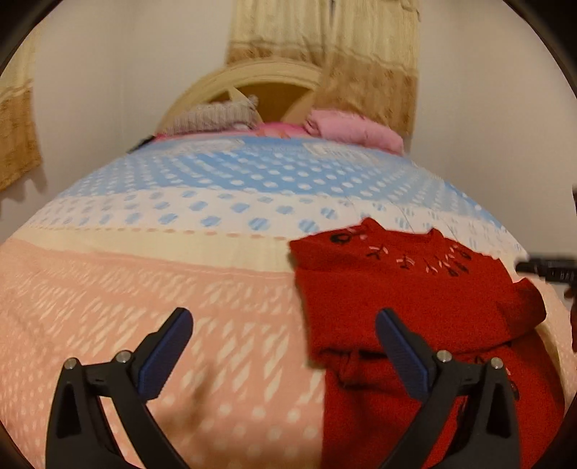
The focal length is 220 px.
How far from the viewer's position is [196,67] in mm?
1172

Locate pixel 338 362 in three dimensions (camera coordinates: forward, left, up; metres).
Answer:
(0.147, -0.043, -0.087)

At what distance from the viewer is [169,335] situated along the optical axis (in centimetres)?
8.0

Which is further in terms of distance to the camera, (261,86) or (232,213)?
(261,86)

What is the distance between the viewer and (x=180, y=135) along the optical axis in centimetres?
112.9

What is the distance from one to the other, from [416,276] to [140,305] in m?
0.319

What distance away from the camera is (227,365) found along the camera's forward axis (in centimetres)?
15.4

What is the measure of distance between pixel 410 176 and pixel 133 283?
0.854 m

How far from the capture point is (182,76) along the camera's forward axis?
1202 mm

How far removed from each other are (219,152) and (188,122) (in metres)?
0.758

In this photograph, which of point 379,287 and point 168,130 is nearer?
point 379,287

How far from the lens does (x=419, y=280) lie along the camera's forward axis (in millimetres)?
236

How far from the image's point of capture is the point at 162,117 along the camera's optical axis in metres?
1.381

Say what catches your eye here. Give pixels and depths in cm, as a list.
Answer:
- bed (144,289): 20.7 cm

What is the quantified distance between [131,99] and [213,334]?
2107 mm

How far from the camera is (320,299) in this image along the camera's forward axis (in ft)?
0.642

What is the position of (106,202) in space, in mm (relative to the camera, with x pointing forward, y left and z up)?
(374, 392, 101)
